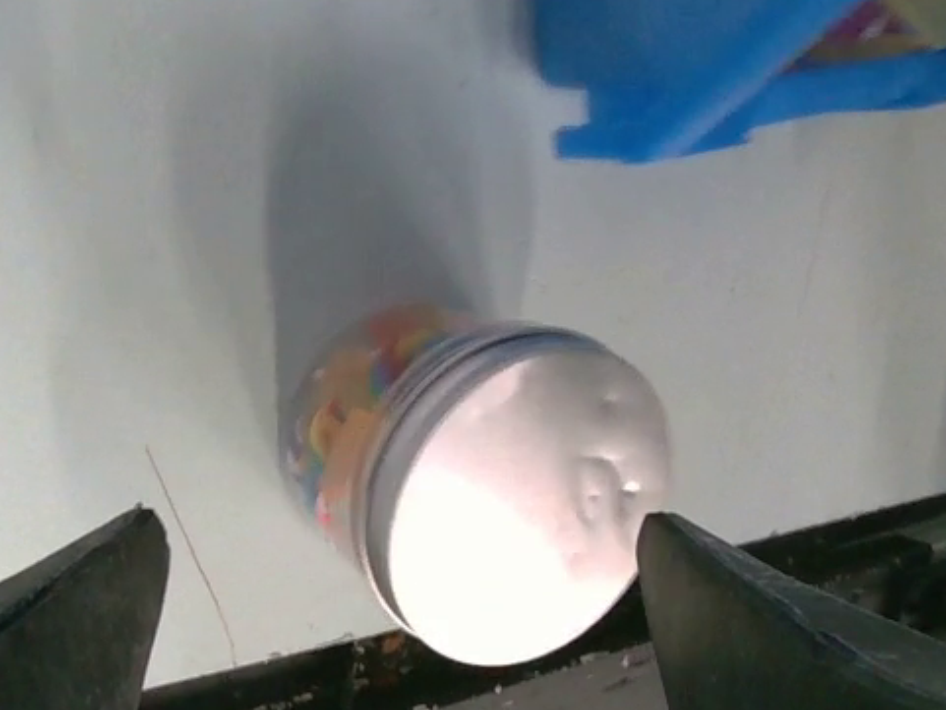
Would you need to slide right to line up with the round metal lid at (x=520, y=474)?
yes
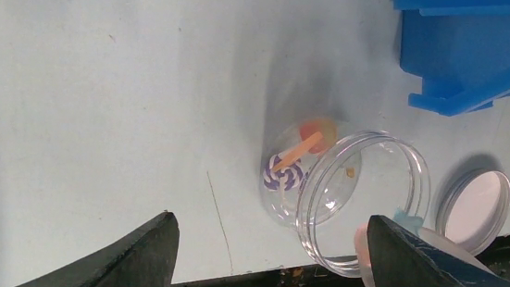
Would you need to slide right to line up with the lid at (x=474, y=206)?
yes
